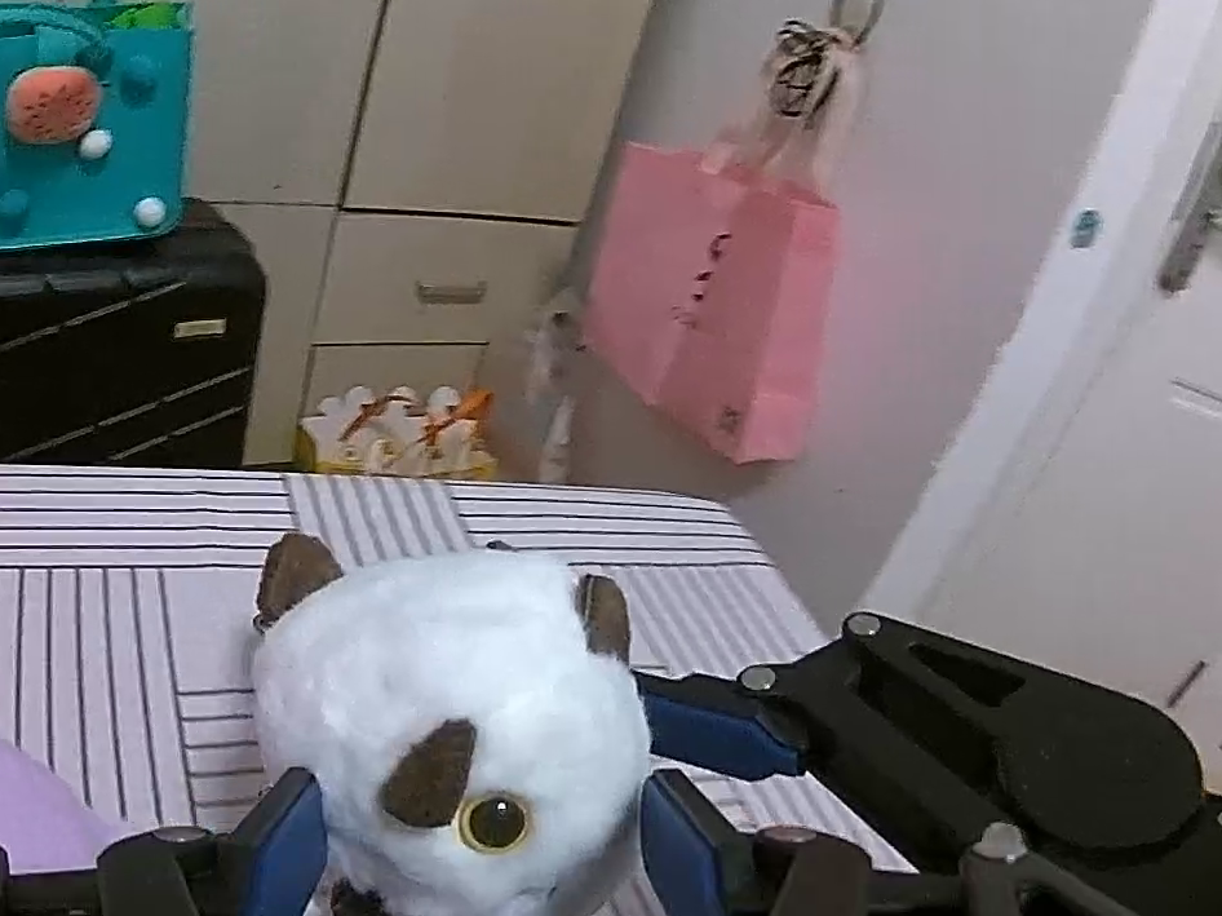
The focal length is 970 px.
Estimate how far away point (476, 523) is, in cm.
40.3
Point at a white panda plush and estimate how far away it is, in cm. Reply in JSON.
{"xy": [461, 708], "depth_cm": 14.5}
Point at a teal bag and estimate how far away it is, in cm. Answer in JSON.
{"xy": [1, 125], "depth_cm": 66.6}
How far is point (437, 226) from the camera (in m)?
1.135
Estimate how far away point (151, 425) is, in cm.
88.5
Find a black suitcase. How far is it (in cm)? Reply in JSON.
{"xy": [88, 353], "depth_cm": 80.2}
